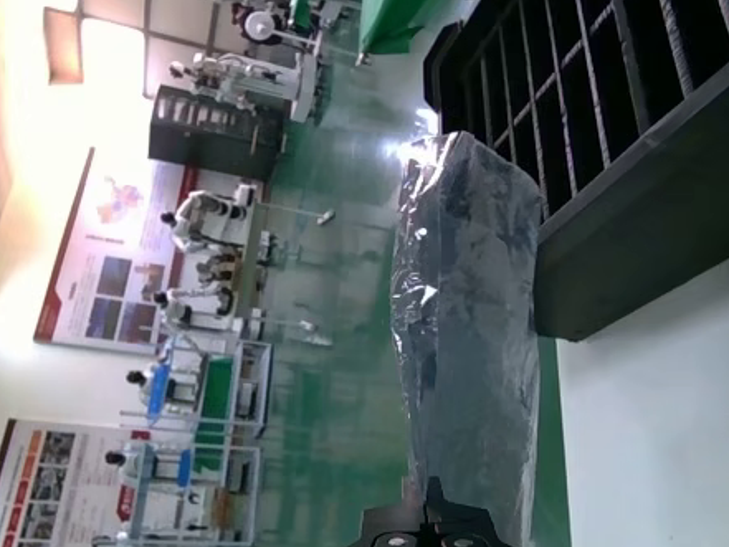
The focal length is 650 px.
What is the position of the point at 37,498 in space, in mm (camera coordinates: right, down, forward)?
(-3306, 2275, 6729)

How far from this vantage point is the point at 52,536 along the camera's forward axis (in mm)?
6649

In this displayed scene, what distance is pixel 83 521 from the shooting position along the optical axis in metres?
6.76

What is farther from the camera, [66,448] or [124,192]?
[124,192]

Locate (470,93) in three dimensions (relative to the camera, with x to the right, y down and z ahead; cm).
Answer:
(11.4, -19.4, 69.0)

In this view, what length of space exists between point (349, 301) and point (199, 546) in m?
3.25

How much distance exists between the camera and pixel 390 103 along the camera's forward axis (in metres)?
4.20

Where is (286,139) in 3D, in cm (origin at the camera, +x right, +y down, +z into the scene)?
(-94.3, -164.2, 798.7)

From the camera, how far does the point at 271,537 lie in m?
5.31

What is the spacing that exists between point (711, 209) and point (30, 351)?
25.637 feet

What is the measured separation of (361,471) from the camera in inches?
140.71

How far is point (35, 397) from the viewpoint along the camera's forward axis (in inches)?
277.09

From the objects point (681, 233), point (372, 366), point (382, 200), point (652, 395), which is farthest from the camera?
point (382, 200)

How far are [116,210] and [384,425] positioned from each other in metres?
5.63

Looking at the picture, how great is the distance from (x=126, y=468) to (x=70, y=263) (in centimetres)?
251.7

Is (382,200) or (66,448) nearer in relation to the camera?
(382,200)

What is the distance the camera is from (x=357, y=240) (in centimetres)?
440.8

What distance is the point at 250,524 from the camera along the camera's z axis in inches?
235.61

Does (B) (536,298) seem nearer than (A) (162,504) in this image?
Yes

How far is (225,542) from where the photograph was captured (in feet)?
19.48

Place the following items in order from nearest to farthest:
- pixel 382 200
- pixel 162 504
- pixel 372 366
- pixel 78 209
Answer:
pixel 372 366, pixel 382 200, pixel 162 504, pixel 78 209

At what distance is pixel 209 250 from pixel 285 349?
140.2cm

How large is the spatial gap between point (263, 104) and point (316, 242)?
8.302 ft
